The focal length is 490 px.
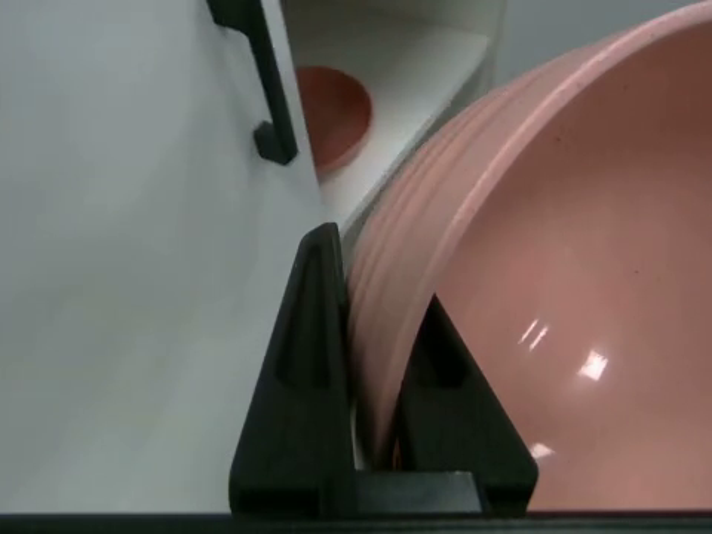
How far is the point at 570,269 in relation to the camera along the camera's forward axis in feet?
0.53

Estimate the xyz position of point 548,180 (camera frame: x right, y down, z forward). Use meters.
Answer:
(0.055, -0.025, 0.145)

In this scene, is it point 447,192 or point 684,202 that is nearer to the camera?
point 447,192

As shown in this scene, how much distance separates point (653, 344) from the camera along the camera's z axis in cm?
16.6

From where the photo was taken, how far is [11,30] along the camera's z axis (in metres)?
0.15

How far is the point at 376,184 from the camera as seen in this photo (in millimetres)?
507

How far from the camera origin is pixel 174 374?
0.30 m

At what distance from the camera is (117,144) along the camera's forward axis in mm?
206

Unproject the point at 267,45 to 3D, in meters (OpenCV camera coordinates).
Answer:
(-0.040, -0.100, 0.221)

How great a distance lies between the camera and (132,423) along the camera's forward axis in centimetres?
28.4

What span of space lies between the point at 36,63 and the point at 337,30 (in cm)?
54.6

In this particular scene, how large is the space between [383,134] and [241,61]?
0.997 ft

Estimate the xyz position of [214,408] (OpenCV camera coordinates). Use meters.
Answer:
(-0.106, 0.106, 0.358)

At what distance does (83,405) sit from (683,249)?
0.27 meters

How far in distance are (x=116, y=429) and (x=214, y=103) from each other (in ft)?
0.63

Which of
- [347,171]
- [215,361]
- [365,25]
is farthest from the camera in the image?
[365,25]

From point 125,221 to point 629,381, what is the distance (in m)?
0.21

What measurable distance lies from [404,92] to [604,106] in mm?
477

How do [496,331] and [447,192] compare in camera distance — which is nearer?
[447,192]

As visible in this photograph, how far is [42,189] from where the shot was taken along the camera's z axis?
0.18 m

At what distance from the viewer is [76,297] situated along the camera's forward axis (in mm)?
215

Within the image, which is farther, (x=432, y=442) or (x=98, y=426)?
(x=98, y=426)

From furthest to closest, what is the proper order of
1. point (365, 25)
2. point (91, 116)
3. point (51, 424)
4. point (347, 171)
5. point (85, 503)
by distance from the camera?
point (365, 25) → point (347, 171) → point (85, 503) → point (51, 424) → point (91, 116)
